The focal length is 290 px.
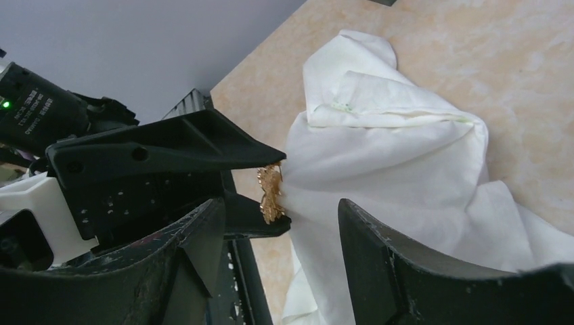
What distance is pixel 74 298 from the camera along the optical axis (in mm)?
47

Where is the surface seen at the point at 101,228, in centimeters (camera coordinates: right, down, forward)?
(-11.6, 4.0, 18.1)

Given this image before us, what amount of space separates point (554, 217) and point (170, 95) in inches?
30.32

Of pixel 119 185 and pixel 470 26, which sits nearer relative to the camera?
pixel 119 185

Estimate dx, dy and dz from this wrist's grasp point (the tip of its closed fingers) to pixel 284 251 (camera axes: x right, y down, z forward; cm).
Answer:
(0.0, 9.7, 24.6)

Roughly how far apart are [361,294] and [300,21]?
625 mm

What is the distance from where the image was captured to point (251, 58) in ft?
2.193

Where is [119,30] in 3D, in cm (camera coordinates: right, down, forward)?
(-35.9, -28.6, 61.9)

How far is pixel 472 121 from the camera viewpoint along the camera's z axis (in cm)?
29.5

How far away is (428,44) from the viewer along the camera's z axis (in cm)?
40.5

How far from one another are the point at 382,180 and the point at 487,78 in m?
0.179

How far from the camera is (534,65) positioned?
0.314 metres

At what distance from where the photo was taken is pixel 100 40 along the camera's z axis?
0.619m

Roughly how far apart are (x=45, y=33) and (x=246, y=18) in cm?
41.0

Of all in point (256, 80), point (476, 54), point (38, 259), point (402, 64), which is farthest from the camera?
point (256, 80)

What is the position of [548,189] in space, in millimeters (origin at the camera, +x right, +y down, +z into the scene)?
(236, 22, 261)

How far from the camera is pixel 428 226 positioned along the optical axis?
289 millimetres

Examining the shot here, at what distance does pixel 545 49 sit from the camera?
1.030 feet

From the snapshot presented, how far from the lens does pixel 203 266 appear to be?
0.108m

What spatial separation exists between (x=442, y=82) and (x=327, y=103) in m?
0.147

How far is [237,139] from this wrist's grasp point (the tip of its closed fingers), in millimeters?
60

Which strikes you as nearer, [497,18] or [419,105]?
[419,105]

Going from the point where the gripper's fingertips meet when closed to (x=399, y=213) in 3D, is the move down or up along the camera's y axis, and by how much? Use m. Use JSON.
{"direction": "down", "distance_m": 0.030}

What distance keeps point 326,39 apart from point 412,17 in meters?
0.153

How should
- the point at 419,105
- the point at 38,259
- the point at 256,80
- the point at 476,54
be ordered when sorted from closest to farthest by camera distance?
the point at 38,259 → the point at 419,105 → the point at 476,54 → the point at 256,80

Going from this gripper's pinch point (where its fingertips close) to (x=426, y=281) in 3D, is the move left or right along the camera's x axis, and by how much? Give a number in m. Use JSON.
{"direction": "right", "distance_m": 0.031}

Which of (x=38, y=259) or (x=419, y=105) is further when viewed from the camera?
(x=419, y=105)
